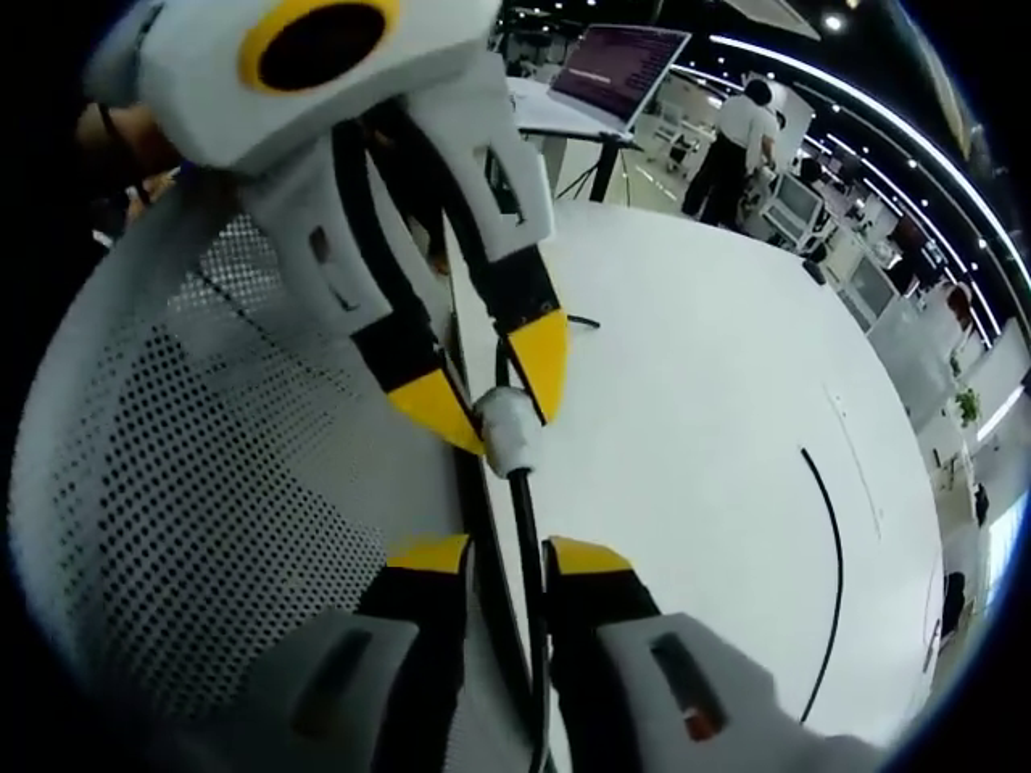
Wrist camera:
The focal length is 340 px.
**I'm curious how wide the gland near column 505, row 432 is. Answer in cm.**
About 1.9 cm.

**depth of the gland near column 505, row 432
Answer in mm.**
About 105 mm.

